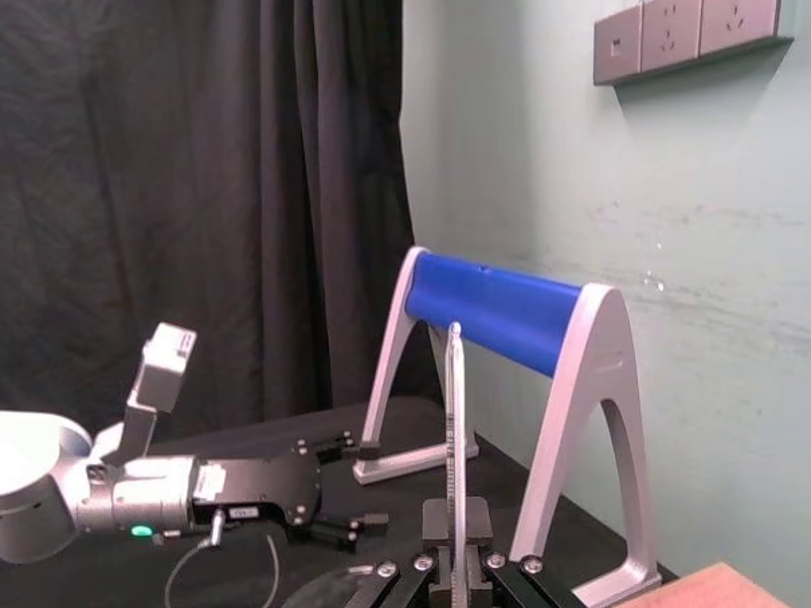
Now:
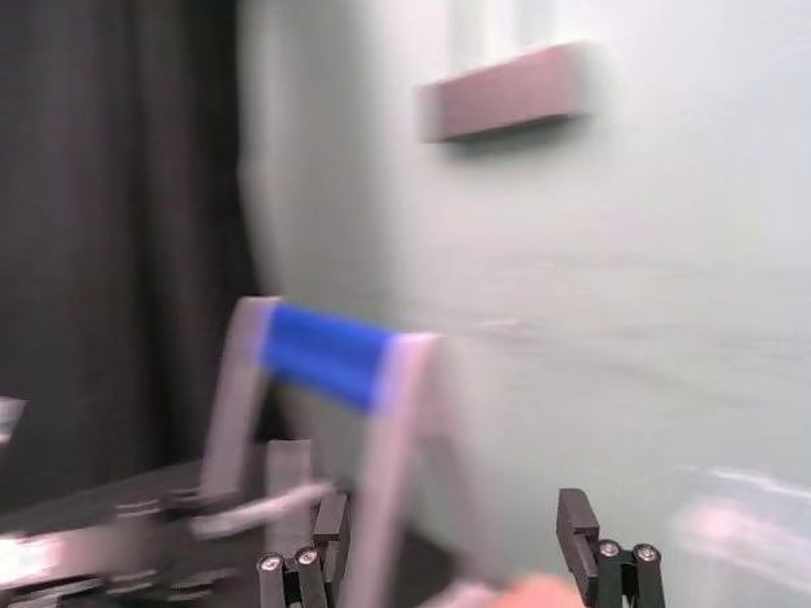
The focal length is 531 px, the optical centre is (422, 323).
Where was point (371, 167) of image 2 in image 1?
[522, 118]
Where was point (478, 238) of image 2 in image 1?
[643, 192]
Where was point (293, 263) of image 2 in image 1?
[434, 222]
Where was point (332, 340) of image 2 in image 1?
[494, 292]
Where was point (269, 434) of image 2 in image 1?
[406, 389]
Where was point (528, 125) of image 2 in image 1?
[717, 57]
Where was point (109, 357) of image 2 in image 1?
[267, 307]
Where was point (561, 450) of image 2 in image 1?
[729, 431]
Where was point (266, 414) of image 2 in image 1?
[405, 370]
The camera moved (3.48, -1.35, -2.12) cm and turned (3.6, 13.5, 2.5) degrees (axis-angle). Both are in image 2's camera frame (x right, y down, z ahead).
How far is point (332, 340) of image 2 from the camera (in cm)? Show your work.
Match in image 1: (494, 292)
Lens distortion: small
Without the rotation = (494, 292) rotated by (-3.6, -13.5, -2.5) degrees = (368, 325)
Shift in x = 368 - 332 = 36 px
Pixels from centre = 368 - 422 = -54 px
Depth = (focal length * move right - pixels from centre * move ahead) / shift = (531 * 3.48 - (-54) * (-2.12)) / 36 = (1847.88 - 114.48) / 36 = 1733.4 / 36 = 48.2 cm
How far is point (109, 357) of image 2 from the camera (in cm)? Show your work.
Match in image 1: (267, 307)
Lens distortion: small
Without the rotation = (267, 307) rotated by (-3.6, -13.5, -2.5) degrees = (118, 351)
Shift in x = 118 - 109 = 9 px, too small to triangulate
Estimated depth ~ 102.6 cm
